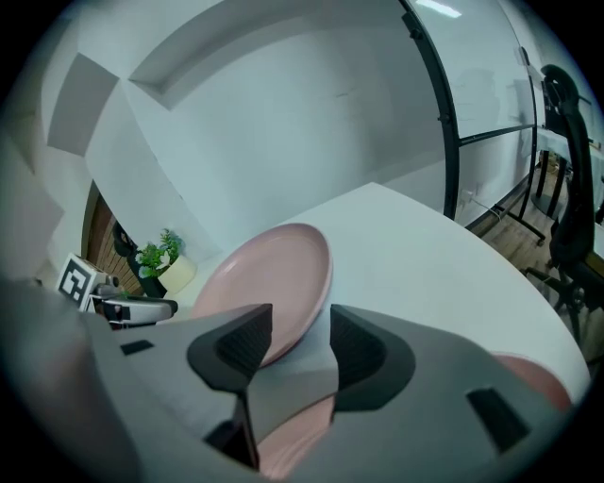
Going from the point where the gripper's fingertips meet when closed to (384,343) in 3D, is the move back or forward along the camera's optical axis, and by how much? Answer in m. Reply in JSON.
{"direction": "back", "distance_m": 0.060}

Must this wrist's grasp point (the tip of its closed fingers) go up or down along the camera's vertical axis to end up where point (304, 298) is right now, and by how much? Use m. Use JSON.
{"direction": "down", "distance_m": 0.023}

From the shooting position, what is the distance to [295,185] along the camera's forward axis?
1.760 ft

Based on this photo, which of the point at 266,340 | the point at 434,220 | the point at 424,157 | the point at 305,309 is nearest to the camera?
the point at 266,340

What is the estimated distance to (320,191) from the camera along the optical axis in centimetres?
55.5

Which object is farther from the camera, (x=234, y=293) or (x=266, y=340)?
(x=234, y=293)

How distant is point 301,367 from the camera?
11.5cm

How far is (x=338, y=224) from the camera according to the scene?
0.285 metres

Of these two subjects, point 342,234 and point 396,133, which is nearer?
point 342,234

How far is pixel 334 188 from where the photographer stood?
0.554 meters

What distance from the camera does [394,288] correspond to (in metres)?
0.140

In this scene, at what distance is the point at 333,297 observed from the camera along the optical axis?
166 millimetres

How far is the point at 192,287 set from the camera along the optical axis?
1.143 feet

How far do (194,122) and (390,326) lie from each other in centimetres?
71.1

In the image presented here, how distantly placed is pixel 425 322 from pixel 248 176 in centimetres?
59.8

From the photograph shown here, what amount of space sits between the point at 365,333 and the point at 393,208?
25.9 cm

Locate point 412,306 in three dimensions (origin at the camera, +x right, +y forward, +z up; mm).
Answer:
(113, 115, -69)

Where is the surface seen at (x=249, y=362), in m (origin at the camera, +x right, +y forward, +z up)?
(-0.030, 0.064, -0.072)

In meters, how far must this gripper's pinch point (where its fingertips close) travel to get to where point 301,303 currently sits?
0.069

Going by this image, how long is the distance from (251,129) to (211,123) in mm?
155

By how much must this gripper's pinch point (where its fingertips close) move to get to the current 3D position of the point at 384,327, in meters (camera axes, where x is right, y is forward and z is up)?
(0.048, -0.048, 0.009)

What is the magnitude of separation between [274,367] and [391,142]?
73.9 cm

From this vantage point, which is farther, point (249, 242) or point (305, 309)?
point (249, 242)

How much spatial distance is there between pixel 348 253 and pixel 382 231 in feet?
0.226

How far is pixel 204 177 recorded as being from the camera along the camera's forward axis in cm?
46.2

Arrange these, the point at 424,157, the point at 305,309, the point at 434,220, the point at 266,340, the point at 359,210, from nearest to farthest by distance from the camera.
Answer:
the point at 266,340 → the point at 305,309 → the point at 434,220 → the point at 359,210 → the point at 424,157

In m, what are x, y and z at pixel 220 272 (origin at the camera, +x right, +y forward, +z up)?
(-0.169, 0.272, -0.071)
